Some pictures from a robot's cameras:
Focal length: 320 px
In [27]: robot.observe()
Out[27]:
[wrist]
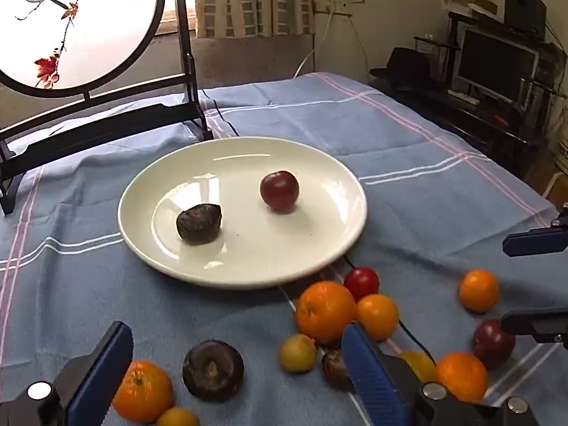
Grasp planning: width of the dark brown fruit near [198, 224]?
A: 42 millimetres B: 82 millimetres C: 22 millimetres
A: 42 millimetres
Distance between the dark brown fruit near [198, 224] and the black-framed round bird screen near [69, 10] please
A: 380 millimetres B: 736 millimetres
A: 380 millimetres
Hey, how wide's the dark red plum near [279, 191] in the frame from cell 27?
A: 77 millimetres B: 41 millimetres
B: 41 millimetres
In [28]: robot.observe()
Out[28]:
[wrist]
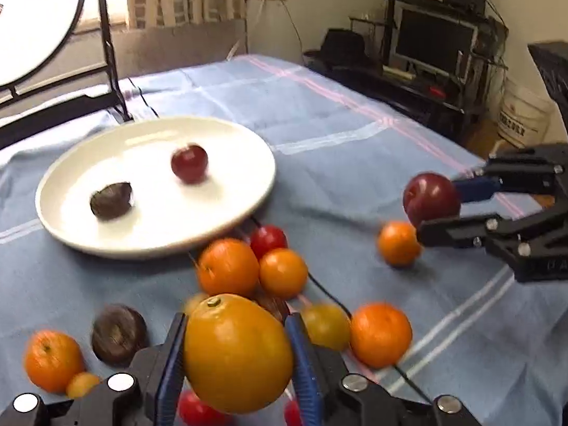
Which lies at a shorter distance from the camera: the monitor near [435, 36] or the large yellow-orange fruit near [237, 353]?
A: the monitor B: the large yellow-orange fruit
B: the large yellow-orange fruit
